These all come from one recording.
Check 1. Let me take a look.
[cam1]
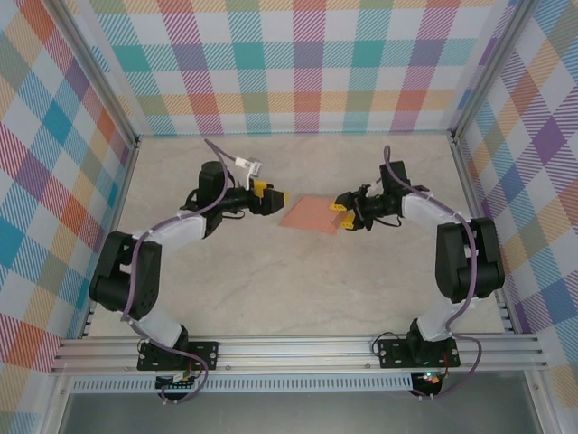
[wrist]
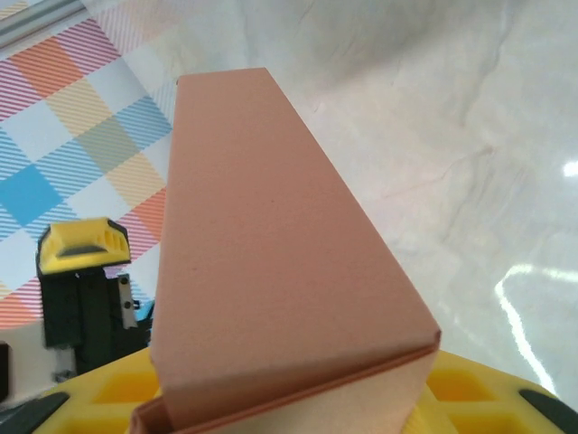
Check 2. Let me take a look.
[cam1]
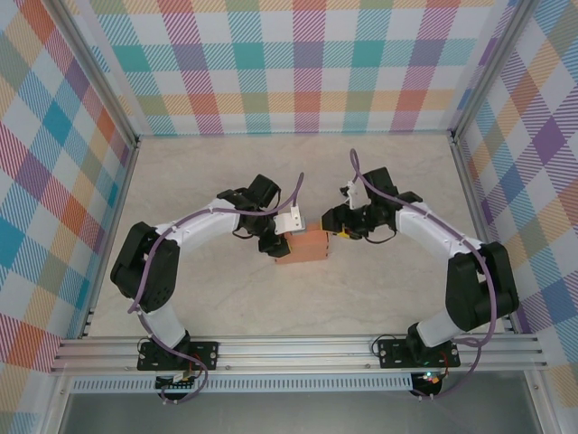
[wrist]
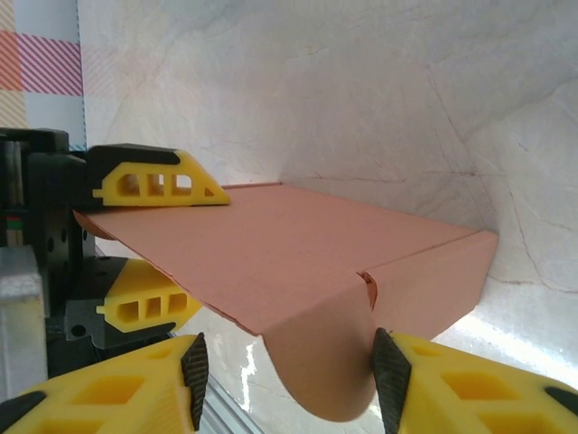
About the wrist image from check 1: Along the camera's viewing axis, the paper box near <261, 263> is 6.3 cm out.
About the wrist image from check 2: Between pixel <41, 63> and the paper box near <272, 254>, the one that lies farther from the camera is pixel <41, 63>.
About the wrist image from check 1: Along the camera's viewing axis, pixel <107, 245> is 23.8 cm out.
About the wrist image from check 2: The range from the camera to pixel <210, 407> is 41.0 cm.
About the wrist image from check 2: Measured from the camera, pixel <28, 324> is 10.0 cm away.
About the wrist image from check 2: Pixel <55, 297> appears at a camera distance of 15.5 cm.
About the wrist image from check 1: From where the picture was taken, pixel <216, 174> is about 8.5 cm away.
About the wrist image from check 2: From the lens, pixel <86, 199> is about 15.0 cm away.
